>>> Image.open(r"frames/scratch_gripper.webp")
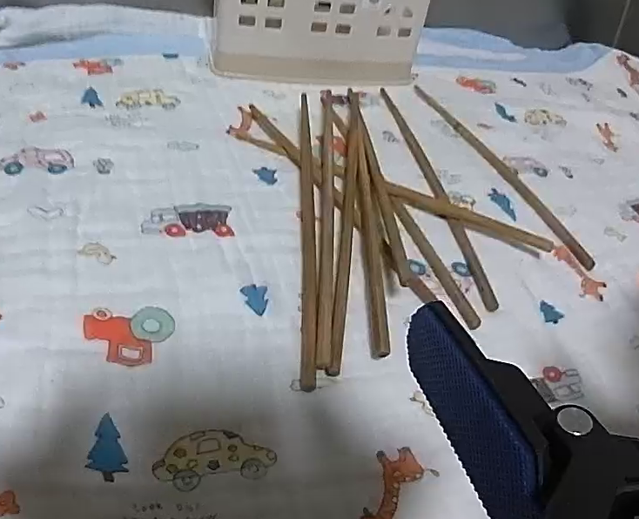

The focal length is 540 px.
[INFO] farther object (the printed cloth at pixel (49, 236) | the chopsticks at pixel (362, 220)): The chopsticks.
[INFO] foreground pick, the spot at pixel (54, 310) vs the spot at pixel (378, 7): The spot at pixel (54, 310).
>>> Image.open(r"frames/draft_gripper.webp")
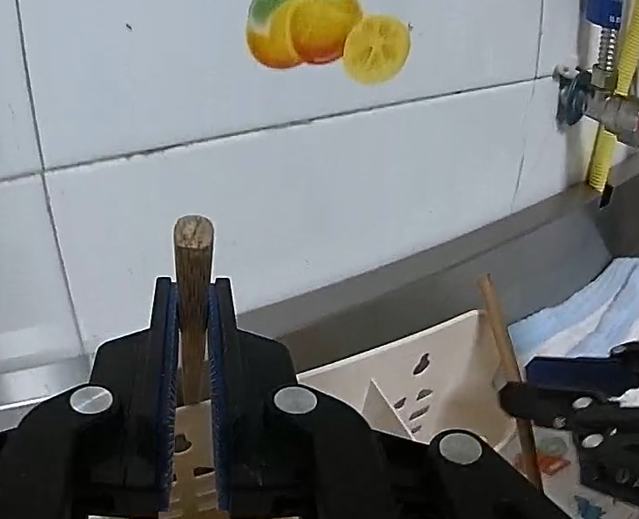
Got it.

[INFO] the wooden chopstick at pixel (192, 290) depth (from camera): 11 cm.
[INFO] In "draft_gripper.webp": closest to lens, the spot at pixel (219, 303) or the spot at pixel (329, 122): The spot at pixel (219, 303).
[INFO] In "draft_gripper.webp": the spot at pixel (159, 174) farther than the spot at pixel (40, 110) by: 5 cm.
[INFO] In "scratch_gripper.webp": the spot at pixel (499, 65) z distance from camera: 58 cm.
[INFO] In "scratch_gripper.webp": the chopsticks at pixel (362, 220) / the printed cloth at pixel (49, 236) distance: 19 cm.
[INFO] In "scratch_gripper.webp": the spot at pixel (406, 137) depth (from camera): 42 cm.
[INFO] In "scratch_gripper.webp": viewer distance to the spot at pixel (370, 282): 31 cm.
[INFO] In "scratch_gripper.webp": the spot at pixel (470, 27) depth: 61 cm.
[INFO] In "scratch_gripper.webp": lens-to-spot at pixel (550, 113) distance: 51 cm.
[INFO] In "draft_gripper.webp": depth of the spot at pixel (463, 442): 7 cm.
